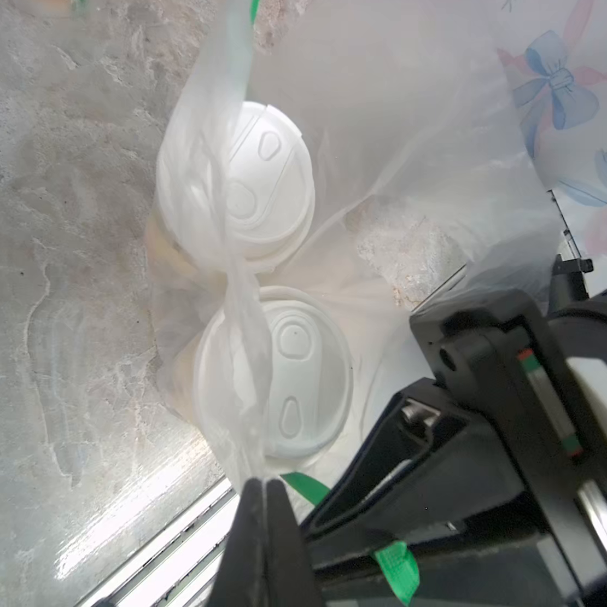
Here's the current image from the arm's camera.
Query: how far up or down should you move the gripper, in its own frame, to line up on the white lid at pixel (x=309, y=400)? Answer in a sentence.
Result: The up/down move of the end effector in its own frame that lines it up with the white lid at pixel (x=309, y=400) is 4.1 cm down.
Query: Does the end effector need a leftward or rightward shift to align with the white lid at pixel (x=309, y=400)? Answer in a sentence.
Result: The lateral correction needed for the white lid at pixel (x=309, y=400) is to the right.
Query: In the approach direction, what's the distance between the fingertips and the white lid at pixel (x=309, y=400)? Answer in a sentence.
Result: The fingertips would draw level with the white lid at pixel (x=309, y=400) after a forward move of 7.4 cm.
